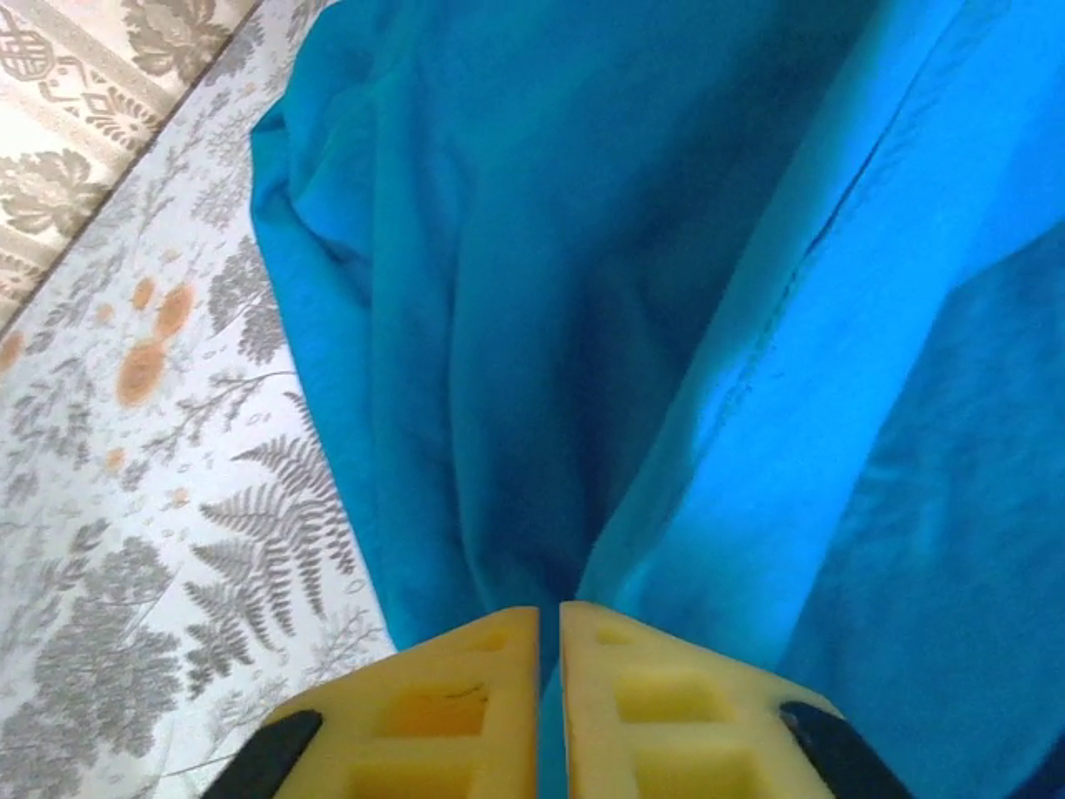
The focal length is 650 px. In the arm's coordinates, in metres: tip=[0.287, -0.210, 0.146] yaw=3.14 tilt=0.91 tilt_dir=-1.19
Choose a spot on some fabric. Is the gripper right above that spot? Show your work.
Fabric: at (638, 278)
Spot straight below the gripper: (724, 641)
Error right in the picture ≈ -0.012 m
Error up in the picture ≈ 0.121 m
Picture right, in the arm's axes = (cos(yaw), sin(yaw)) = (cos(3.14), sin(3.14)) = (-1.000, 0.002)
Picture up, in the arm's axes = (-sin(yaw), cos(yaw)) = (-0.002, -1.000)
Move = error right * picture right + error up * picture up = -0.012 * (-1.000, 0.002) + 0.121 * (-0.002, -1.000) = (0.012, -0.121) m
New position = tip + move = (0.287, -0.210) + (0.012, -0.121) = (0.299, -0.331) m
Distance to move = sqrt(0.012^2 + (-0.121)^2) = 0.122 m
Lined up (within 0.02 m)? 0.122 >= 0.02, so no
